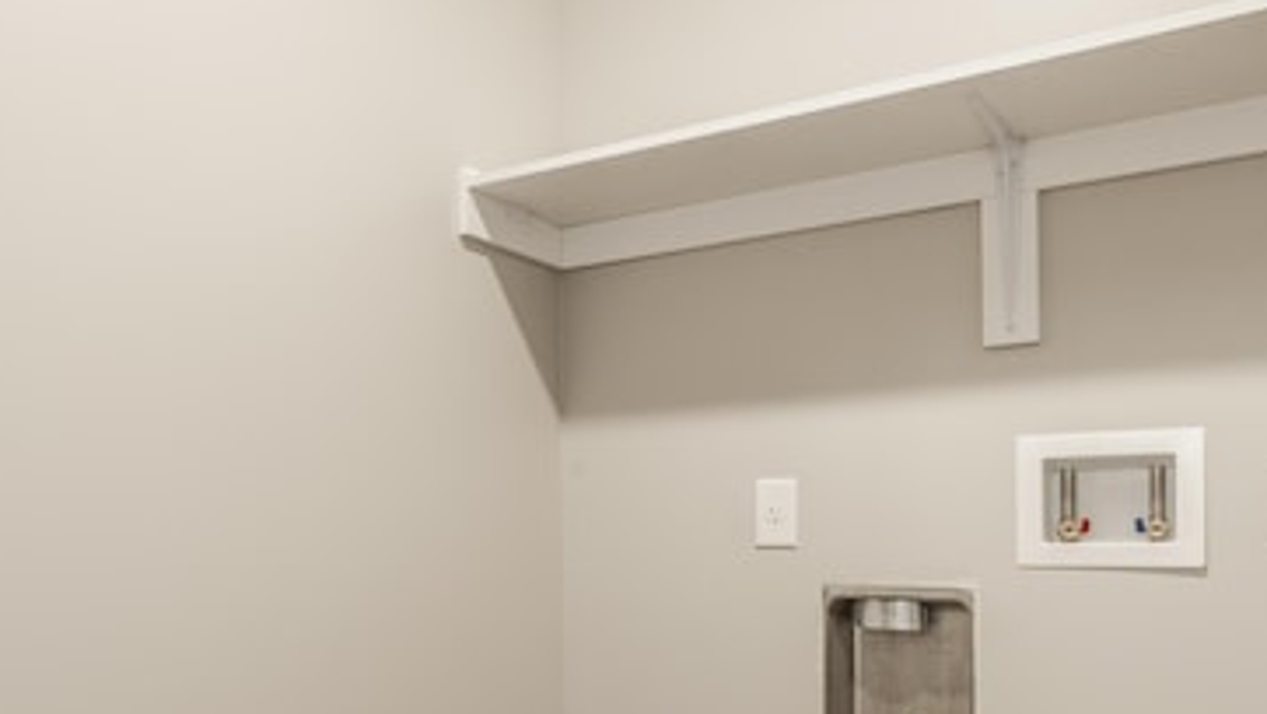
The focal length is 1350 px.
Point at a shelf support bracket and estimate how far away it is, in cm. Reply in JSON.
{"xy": [1009, 239], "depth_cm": 185.3}
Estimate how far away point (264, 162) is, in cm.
170.9
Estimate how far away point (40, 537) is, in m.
1.468
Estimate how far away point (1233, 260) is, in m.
1.732
